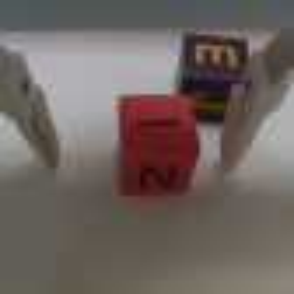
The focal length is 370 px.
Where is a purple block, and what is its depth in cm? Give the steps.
Position in the image: (208, 68)
Edge pixels: (213, 36), (213, 120)
Span in the image = 120 - 36 = 84 px
True span ≈ 4.6 cm
Depth = focal length * true span / span in the image = 370 * 4.6 / 84 = 20.3 cm
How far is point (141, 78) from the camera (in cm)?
22.8
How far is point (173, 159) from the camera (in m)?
0.160
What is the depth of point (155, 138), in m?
0.157
